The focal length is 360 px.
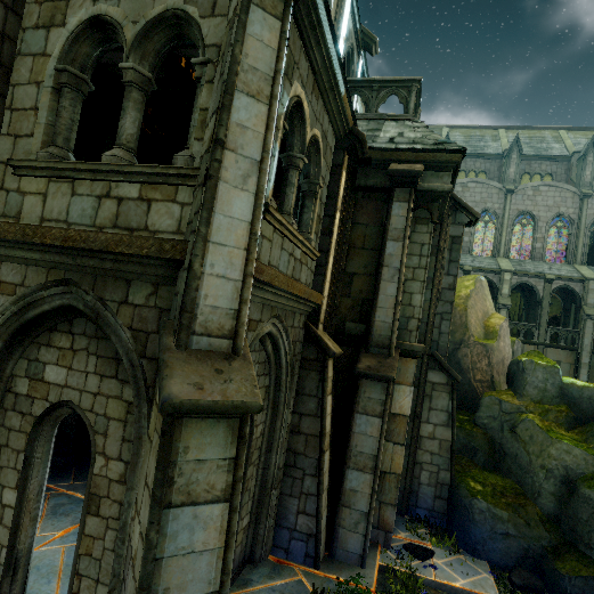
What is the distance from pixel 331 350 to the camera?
6728 mm

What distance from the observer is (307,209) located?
264 inches

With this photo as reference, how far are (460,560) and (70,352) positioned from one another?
27.1 ft

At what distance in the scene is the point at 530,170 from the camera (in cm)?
3487

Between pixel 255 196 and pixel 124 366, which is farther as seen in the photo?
pixel 124 366

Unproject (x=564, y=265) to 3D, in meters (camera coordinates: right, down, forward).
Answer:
(22.73, -2.68, 29.56)

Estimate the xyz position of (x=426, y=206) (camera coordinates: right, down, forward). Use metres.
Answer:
(2.91, -1.99, 8.01)

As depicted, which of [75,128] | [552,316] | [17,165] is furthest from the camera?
[552,316]

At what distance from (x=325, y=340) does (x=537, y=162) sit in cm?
3881

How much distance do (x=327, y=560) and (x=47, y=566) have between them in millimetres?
4633

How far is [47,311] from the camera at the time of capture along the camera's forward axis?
4.52 meters

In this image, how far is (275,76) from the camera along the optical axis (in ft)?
12.2

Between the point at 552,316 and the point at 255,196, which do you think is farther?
the point at 552,316

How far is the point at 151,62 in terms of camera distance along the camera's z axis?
4.46 meters

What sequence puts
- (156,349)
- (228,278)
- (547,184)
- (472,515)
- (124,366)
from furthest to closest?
(547,184), (472,515), (124,366), (156,349), (228,278)

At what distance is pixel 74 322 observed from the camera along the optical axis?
14.8 feet

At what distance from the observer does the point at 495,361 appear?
11464 millimetres

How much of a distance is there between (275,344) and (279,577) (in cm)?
401

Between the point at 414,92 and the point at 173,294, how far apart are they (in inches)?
348

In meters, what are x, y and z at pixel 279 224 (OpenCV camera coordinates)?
(-0.22, -0.98, 5.00)

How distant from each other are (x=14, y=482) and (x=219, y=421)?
126 inches

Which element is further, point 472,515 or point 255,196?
point 472,515

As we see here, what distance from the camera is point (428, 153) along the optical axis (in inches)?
308
